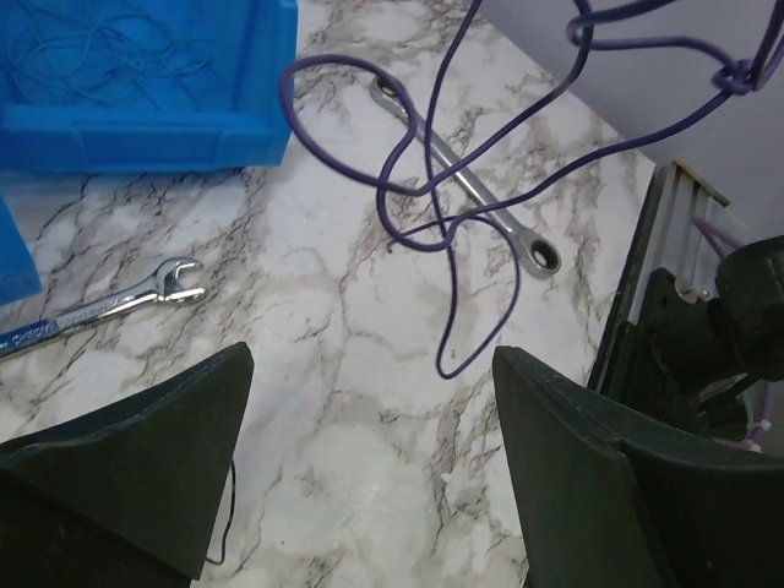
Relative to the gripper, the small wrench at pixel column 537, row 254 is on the right.
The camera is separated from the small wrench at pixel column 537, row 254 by 41.8 cm.
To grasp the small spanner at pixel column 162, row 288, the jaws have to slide left.
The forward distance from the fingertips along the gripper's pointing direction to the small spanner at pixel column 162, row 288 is 9.6 cm.
